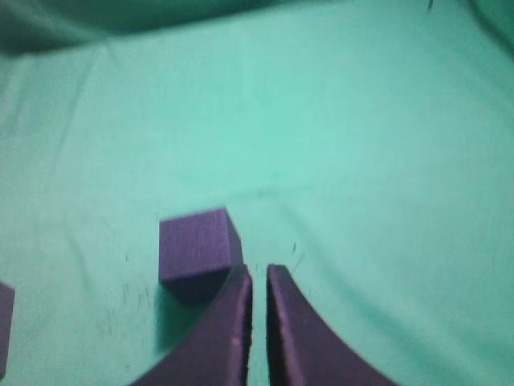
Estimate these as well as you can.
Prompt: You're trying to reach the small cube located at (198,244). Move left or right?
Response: Left.

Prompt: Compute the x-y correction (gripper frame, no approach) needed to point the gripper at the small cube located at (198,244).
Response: Left: 4.1 cm, down: 9.8 cm.

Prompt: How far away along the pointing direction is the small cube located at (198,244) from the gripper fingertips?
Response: 15.6 cm.

